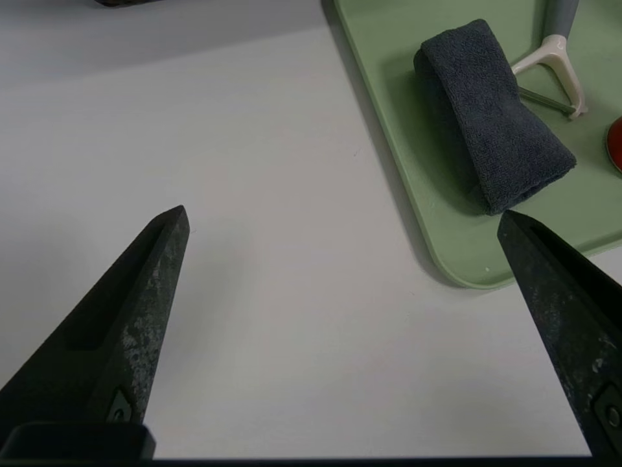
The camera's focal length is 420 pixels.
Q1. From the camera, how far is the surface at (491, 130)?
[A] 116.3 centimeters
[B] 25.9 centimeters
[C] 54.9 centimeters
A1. B

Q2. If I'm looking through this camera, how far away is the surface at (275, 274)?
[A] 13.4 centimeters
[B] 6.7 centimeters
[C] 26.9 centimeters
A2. C

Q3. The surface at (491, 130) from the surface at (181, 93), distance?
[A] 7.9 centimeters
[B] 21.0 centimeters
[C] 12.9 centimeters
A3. B

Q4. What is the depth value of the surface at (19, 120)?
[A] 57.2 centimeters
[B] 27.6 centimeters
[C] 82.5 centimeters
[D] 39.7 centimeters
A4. B

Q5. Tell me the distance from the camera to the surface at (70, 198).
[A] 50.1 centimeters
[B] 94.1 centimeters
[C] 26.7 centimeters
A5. C

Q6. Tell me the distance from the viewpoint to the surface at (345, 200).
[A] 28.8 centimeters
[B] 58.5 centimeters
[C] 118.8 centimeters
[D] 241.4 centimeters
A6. A

